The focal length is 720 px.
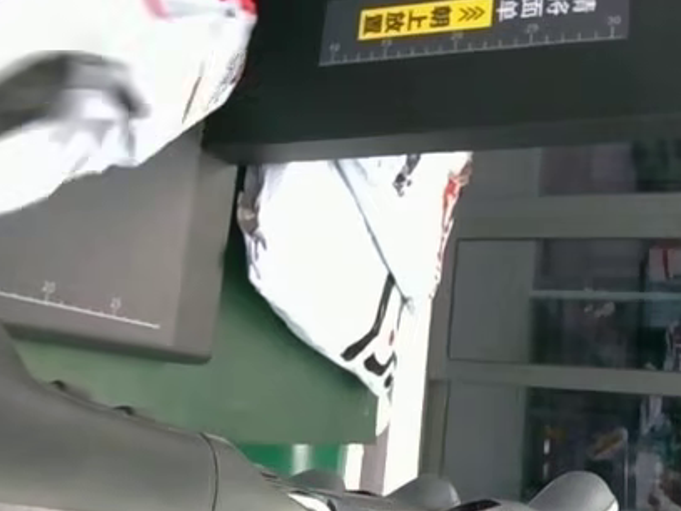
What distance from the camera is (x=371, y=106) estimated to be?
1.526 feet

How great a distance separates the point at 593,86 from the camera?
40.0cm

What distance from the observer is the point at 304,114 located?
48.7 centimetres

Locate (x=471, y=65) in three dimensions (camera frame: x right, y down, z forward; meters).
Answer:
(0.081, -0.115, 0.439)

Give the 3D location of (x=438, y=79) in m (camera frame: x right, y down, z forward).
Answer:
(0.062, -0.108, 0.447)

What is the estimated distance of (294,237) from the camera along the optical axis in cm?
58.4

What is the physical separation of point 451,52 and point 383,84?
0.05 meters

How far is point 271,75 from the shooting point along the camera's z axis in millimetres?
506

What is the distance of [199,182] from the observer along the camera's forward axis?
516mm

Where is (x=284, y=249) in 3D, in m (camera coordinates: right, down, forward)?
(-0.041, -0.004, 0.576)

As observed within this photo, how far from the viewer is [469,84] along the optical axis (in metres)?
0.44

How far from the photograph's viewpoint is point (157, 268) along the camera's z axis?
1.580ft

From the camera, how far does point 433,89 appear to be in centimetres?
44.7
